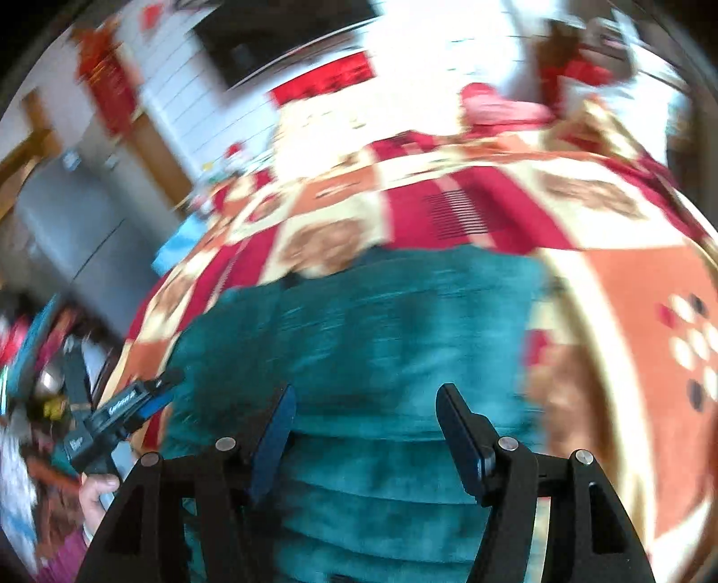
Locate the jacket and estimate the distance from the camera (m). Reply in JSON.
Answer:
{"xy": [359, 324], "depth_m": 0.239}

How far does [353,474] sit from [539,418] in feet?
0.486

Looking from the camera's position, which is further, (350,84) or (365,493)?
(350,84)

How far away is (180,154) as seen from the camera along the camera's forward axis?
1106 millimetres

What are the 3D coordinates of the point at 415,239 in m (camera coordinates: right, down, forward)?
(0.080, -0.118, 0.397)

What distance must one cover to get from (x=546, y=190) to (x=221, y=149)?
143.5 cm

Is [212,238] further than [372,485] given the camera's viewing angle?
Yes

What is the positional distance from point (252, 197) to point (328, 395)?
954 mm

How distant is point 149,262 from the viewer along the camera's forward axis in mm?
1433

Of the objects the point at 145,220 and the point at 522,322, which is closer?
the point at 522,322

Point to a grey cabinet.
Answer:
(68, 238)

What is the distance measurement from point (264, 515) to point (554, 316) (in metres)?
0.337

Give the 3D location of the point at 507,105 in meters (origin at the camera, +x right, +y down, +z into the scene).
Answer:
(0.471, -0.691, 0.603)

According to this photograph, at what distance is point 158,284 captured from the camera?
2.358ft

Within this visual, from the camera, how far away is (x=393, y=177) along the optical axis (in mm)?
696

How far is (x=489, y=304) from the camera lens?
0.669 feet

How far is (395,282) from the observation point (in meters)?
0.253

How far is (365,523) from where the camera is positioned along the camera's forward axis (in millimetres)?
162

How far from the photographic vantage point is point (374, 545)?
14.8cm
